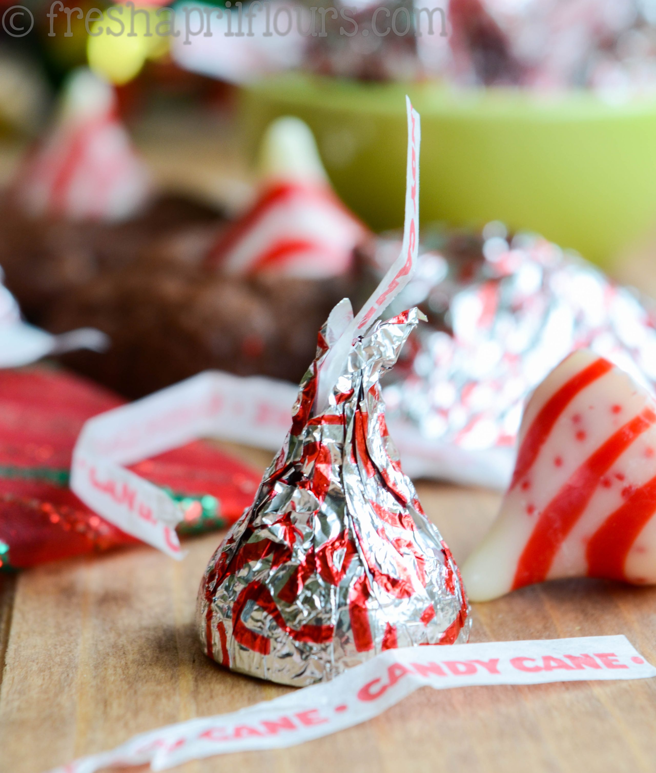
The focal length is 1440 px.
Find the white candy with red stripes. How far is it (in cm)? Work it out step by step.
Pixel: (291, 215)
Edge pixels: (284, 275), (304, 124)
Size in pixels = √((304 − 284)² + (275 − 124)²) = 152 px
Actual size ≈ 2.1 cm
Distance from the camera = focal length × actual size ÷ size in pixels = 1440 × 2.1 ÷ 152 = 19.9 cm
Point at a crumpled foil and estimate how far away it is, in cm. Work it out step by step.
Pixel: (333, 541)
Edge pixels: (296, 683), (404, 312)
Size in pixels = √((404 − 296)² + (683 − 312)²) = 386 px
Actual size ≈ 3.3 cm
Distance from the camera = focal length × actual size ÷ size in pixels = 1440 × 3.3 ÷ 386 = 12.3 cm
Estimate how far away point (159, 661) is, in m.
0.12
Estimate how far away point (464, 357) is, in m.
0.17
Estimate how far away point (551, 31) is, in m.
0.21
